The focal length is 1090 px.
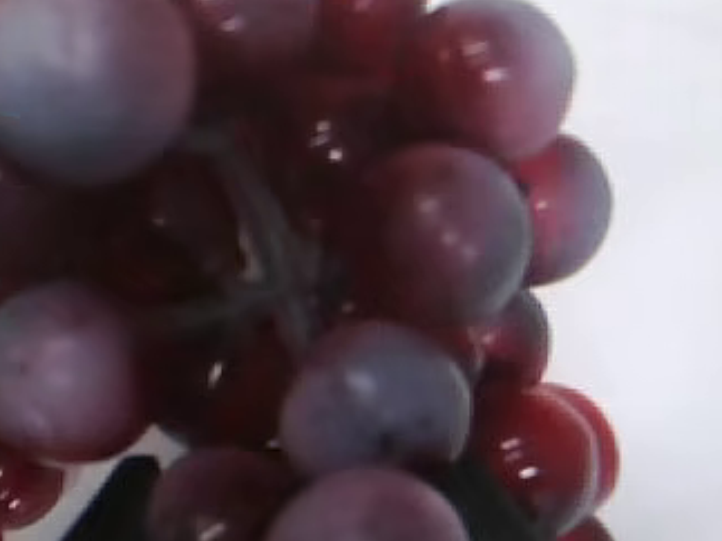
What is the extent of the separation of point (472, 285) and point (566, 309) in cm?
7.9

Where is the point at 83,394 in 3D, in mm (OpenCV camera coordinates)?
(-26, 12, 102)

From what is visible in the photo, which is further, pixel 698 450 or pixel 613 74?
pixel 698 450

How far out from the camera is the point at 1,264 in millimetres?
104

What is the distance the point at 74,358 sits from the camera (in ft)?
0.33

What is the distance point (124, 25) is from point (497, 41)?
0.04 metres

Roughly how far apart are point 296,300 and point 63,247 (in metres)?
0.02

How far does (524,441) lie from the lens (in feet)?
0.40

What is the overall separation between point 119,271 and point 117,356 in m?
0.01

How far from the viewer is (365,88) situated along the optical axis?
120 mm

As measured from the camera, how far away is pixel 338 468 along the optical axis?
0.328ft

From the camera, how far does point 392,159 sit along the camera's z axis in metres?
0.11

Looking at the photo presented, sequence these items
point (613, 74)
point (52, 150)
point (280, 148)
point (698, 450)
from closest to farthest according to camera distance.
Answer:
point (52, 150)
point (280, 148)
point (613, 74)
point (698, 450)

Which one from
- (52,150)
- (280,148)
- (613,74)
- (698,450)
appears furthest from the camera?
(698,450)

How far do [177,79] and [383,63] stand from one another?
0.106 ft

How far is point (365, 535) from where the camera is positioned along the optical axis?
89 mm

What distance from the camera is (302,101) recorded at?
4.53 inches

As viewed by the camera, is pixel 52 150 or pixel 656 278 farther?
pixel 656 278

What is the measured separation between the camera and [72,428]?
4.06 inches

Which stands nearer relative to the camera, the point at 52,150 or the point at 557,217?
the point at 52,150

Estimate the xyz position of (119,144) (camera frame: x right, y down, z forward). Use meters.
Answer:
(-0.020, -0.011, 0.093)

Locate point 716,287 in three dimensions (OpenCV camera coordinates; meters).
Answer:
(0.058, 0.003, 0.184)
